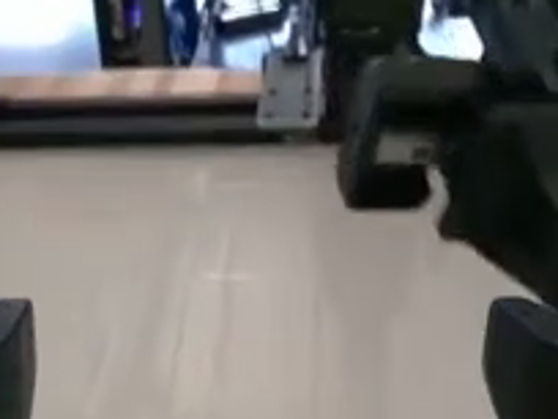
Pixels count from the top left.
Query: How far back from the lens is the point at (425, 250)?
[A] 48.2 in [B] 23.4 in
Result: B
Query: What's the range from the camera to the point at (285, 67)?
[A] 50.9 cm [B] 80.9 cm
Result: B
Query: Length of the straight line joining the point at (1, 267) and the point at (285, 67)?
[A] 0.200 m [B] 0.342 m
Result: B
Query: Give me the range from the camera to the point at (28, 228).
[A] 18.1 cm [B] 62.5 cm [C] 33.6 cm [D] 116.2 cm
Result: B
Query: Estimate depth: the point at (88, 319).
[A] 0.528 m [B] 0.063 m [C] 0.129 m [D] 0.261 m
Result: A
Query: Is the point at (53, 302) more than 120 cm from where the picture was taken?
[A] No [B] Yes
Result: A
